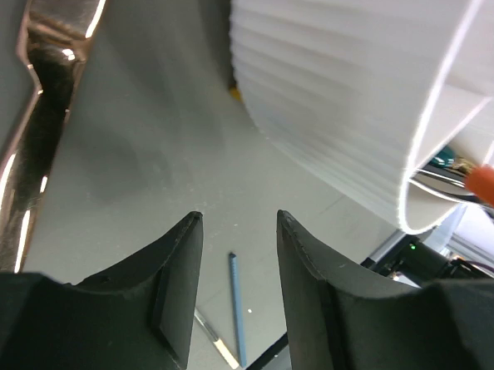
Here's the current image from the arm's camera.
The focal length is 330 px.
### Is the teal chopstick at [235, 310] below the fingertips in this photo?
yes

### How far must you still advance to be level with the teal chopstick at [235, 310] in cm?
roughly 1.0 centimeters

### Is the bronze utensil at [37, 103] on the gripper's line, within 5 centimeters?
no

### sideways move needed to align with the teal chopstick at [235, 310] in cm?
0.2 centimeters left

